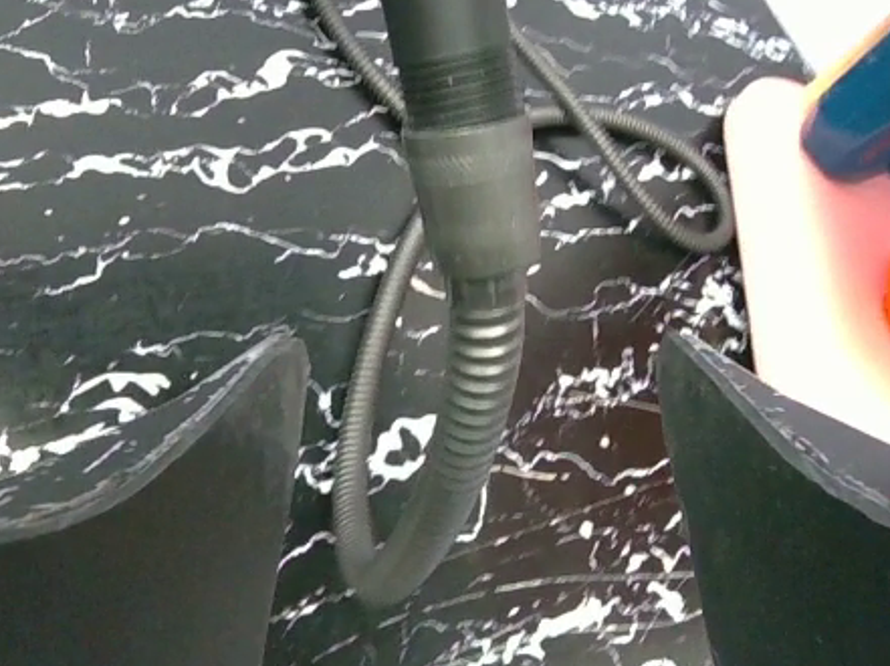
How far is the connector seen at (447, 55) in front of your fingers, counting only the direction they point?
~2 centimetres
hand lined up w/ the connector seen at (447, 55) to within 2 centimetres? (yes/no)
No
